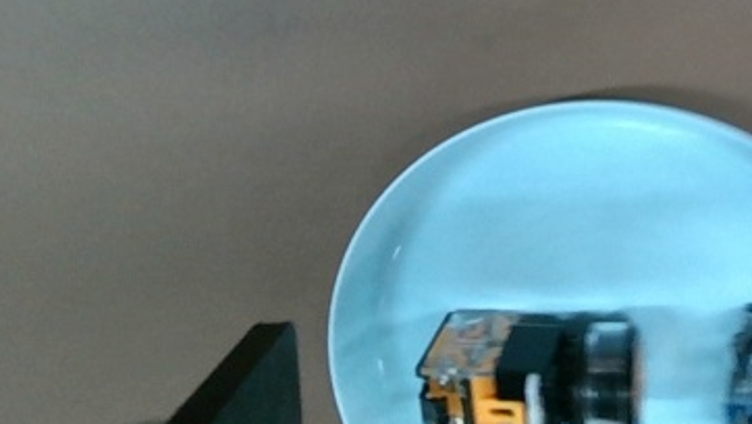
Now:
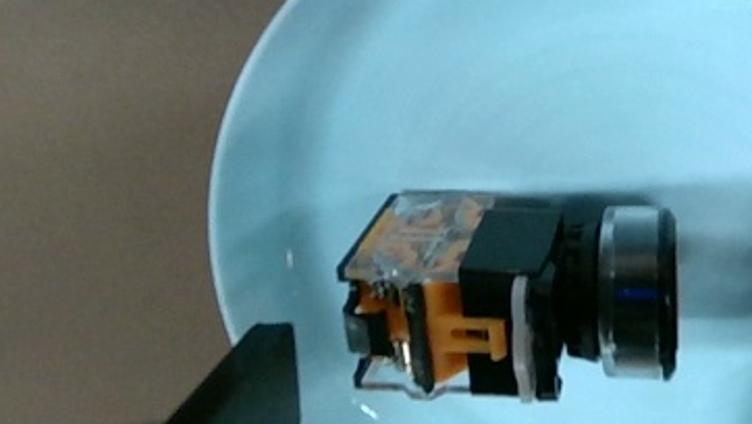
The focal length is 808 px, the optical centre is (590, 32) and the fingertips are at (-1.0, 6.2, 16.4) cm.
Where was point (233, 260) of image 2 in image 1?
[343, 359]
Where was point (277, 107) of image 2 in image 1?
[375, 256]
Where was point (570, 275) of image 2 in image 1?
[567, 372]
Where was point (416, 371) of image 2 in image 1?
out of view
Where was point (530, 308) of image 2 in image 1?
[540, 394]
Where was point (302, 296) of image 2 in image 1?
[388, 384]
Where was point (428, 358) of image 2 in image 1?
out of view
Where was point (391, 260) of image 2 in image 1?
[450, 362]
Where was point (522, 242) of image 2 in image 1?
[536, 348]
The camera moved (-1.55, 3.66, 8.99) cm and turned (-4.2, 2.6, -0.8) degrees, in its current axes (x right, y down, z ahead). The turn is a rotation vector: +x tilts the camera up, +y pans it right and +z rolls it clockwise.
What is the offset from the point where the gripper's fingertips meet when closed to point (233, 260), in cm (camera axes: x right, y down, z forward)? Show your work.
Same point in image 1: (343, 359)
Lens distortion: small
Corrected for the turn = (343, 359) rotated by (4.2, -2.6, 0.8) degrees = (305, 293)
Shift in x = 305 - 233 = 72 px
Pixels from centre = 305 - 590 = -285 px
Depth = (focal length · move right - pixels from centre · move ahead) / shift = (808 · (-1.55) - (-285) · 8.99) / 72 = (-1252.4 - (-2562.15)) / 72 = 1309.75 / 72 = 18.2 cm
Right of the camera = (x - centre x) · depth / focal length = (233 - 590) · 18.2 / 808 = -8.0 cm
Down from the camera = (y - centre y) · depth / focal length = (260 - 32) · 18.2 / 808 = 5.1 cm
From the fingertips = (right, down, depth) - fingertips = (-8.0, 5.1, 18.2) - (-1.0, 6.2, 16.4) = (-7.0, -1.1, 1.8) cm
If I closed now, would that point be between the fingertips? no
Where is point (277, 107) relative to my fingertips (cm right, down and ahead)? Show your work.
Same point in image 1: (375, 256)
Lens distortion: small
Corrected for the turn = (375, 256) rotated by (4.2, -2.6, 0.8) degrees = (337, 193)
Shift in y = 193 - 107 = 86 px
Pixels from centre = 193 - 32 = 161 px
Depth = (focal length · move down - pixels from centre · move ahead) / shift = (808 · 3.66 - 161 · 8.99) / 86 = (2957.28 - 1447.39) / 86 = 1509.89 / 86 = 17.6 cm
Right of the camera = (x - centre x) · depth / focal length = (277 - 590) · 17.6 / 808 = -6.8 cm
Down from the camera = (y - centre y) · depth / focal length = (107 - 32) · 17.6 / 808 = 1.6 cm
From the fingertips = (right, down, depth) - fingertips = (-6.8, 1.6, 17.6) - (-1.0, 6.2, 16.4) = (-5.8, -4.6, 1.2) cm
If I closed now, would that point be between the fingertips? no
